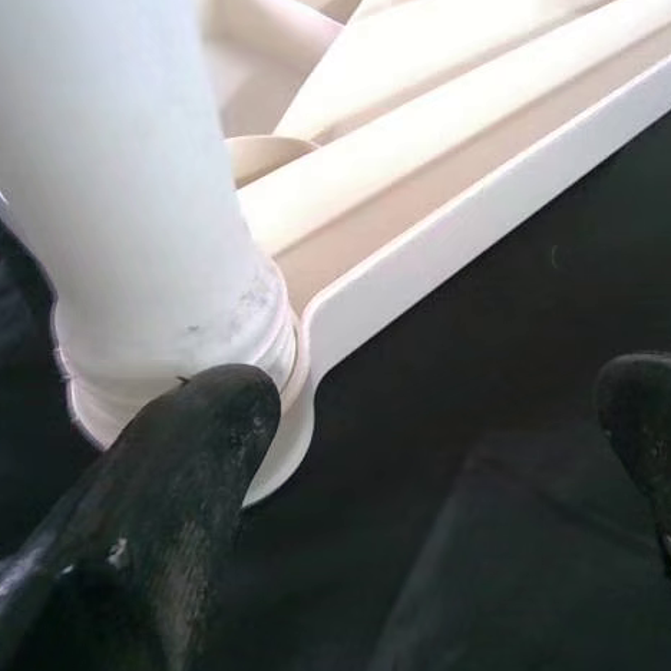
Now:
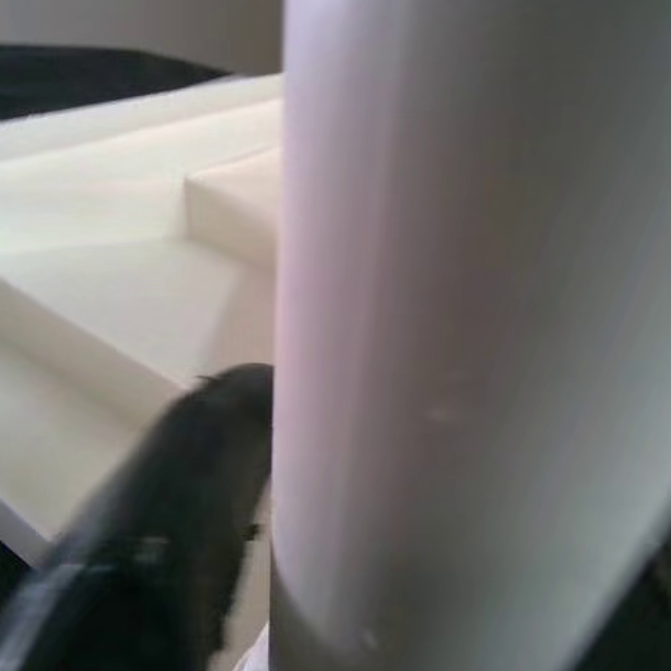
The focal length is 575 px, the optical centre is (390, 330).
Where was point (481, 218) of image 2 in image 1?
out of view
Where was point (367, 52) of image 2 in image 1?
out of view
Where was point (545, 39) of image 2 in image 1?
out of view
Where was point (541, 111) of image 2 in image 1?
out of view
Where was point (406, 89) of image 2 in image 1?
out of view
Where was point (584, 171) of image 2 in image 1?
out of view
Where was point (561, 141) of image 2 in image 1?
out of view
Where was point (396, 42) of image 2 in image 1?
out of view
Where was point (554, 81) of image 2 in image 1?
out of view
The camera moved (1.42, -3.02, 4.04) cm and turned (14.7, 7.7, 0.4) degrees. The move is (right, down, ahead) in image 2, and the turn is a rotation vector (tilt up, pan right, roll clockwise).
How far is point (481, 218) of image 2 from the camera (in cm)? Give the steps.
Same point in image 1: out of view, so can't triangulate
Estimated depth ≈ 4.6 cm
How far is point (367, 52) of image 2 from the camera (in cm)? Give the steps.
Same point in image 1: out of view, so can't triangulate
Estimated depth ≈ 4.3 cm
